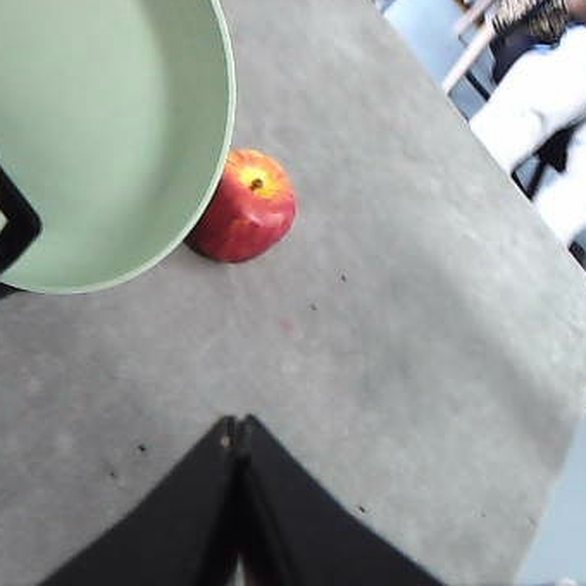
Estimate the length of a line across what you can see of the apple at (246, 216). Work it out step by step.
Actual size ≈ 7.5 cm
Edge pixels: (225, 261), (274, 160)
Apparent size = sqrt((274 - 225)^2 + (261 - 160)^2) = 112 px
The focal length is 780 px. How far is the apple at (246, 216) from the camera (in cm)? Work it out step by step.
Distance from the camera = focal length * actual size / apparent size = 780 * 7.5 / 112 = 52.2 cm
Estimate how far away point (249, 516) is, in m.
0.108
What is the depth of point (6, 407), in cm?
40.0
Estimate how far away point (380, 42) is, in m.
0.846
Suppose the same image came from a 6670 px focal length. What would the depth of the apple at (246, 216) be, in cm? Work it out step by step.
Distance from the camera = focal length * actual size / apparent size = 6670 * 7.5 / 112 = 446.7 cm
